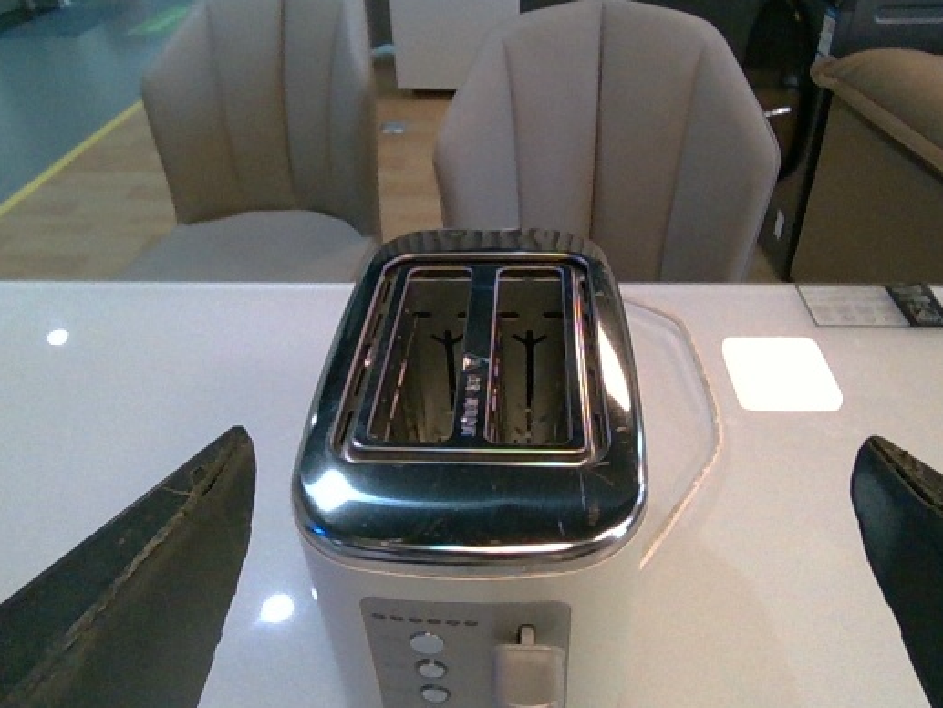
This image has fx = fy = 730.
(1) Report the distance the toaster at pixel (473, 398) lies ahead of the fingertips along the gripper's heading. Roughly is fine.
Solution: 20 centimetres from the fingertips.
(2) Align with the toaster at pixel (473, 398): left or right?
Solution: That's left.
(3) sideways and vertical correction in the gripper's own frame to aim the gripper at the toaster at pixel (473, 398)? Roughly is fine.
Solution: You'd move 2 centimetres left and 14 centimetres down.
